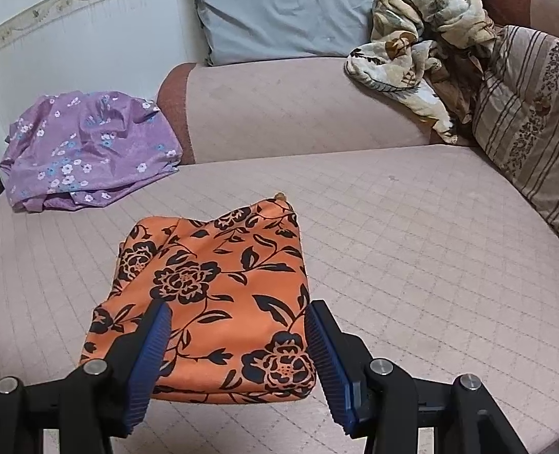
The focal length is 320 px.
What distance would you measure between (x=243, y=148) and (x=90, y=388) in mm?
696

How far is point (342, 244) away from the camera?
45.5 centimetres

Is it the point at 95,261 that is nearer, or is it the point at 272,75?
the point at 95,261

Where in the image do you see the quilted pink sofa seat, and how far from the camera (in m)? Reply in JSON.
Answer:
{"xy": [409, 250], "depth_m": 0.437}

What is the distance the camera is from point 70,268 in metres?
0.420

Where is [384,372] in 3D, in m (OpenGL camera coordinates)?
(0.029, -0.038, -0.076)

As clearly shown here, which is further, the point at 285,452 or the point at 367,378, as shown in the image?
the point at 285,452

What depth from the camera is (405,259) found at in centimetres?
42.4

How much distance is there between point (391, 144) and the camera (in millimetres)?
745

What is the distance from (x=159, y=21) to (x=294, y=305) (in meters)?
0.933

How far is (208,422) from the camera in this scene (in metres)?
0.242

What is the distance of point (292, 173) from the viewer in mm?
647

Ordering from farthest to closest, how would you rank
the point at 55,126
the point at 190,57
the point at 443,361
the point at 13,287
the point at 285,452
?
1. the point at 190,57
2. the point at 55,126
3. the point at 13,287
4. the point at 443,361
5. the point at 285,452

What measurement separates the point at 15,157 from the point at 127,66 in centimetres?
44.9

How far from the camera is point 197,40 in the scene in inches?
32.22

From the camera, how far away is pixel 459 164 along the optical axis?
64.2 centimetres

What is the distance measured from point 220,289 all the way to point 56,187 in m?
0.488

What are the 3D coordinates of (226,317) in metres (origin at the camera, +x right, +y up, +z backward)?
(-0.039, -0.068, -0.232)
